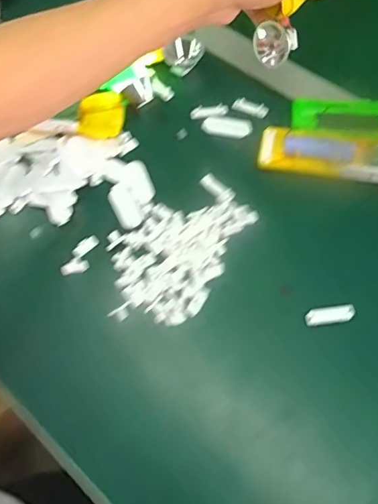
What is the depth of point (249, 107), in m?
0.501
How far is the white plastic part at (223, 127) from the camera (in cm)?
49.3
